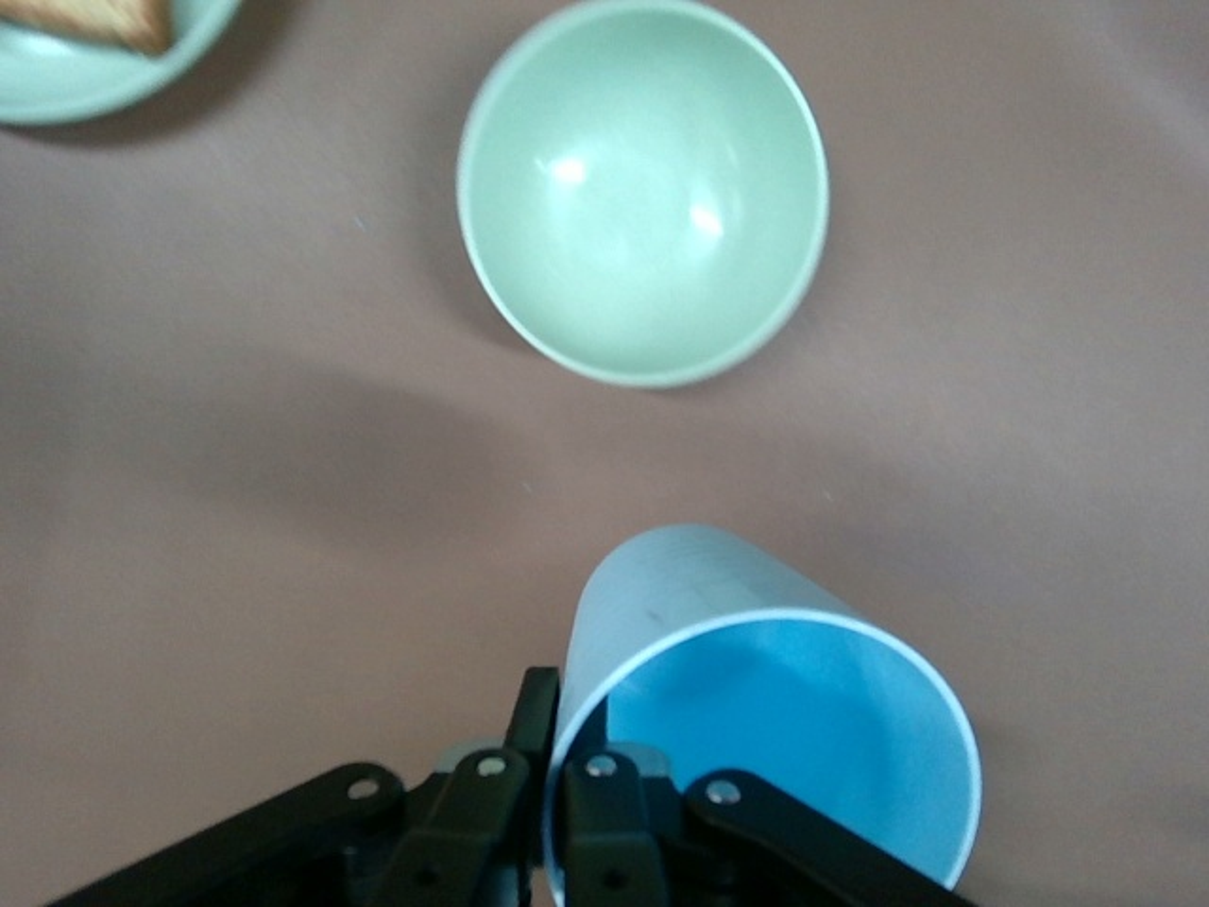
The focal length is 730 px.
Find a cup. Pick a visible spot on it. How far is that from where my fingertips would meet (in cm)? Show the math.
Where the fingertips would meet: at (564, 738), depth ≈ 16.4 cm
Cup: at (724, 662), depth ≈ 21.4 cm
Ahead = object depth − fingertip depth = 21.4 − 16.4 = 5.0 cm
Right of the fingertips ≈ 4.4 cm
Down from the fingertips ≈ -0.4 cm
Total distance = √(ahead² + right² + down²) = √(5.0² + 4.4² + (-0.4)²) = 6.7 cm
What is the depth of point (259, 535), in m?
0.333
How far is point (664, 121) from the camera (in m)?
0.295
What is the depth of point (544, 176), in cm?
29.4
